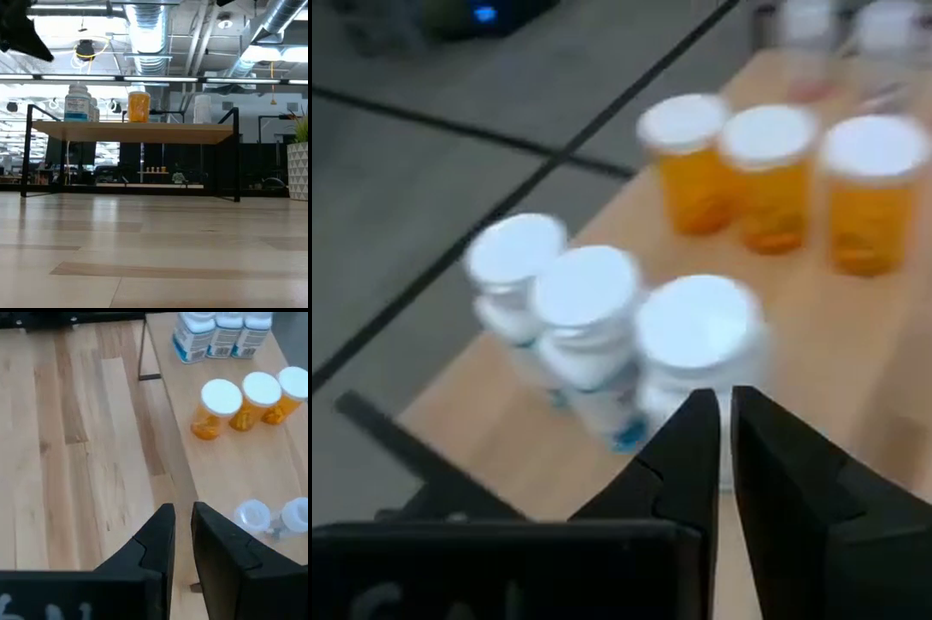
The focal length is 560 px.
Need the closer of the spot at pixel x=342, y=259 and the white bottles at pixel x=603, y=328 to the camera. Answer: The white bottles at pixel x=603, y=328
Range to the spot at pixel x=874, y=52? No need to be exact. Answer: 33 cm
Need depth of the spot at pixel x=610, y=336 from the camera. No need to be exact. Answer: 19 cm
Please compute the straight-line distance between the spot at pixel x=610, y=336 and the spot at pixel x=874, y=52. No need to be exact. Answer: 27 cm
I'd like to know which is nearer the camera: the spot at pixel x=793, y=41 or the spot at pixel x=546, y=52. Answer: The spot at pixel x=793, y=41
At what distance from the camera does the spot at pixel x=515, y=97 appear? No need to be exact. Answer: 246 cm
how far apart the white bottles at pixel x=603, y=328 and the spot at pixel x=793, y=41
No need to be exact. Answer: 30 cm
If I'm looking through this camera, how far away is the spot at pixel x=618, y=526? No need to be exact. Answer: 4 cm
